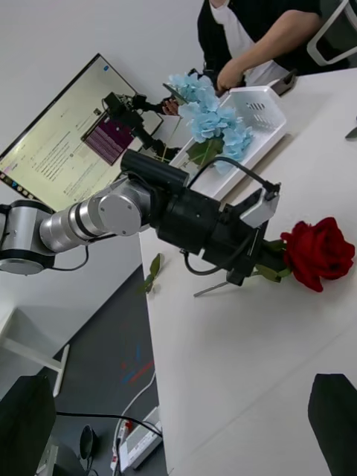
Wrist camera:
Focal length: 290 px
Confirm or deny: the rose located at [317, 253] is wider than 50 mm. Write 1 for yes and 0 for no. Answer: 1
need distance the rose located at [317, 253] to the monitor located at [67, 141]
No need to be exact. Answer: Roughly 1981 mm in a straight line.
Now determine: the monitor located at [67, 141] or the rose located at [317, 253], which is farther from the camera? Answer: The monitor.
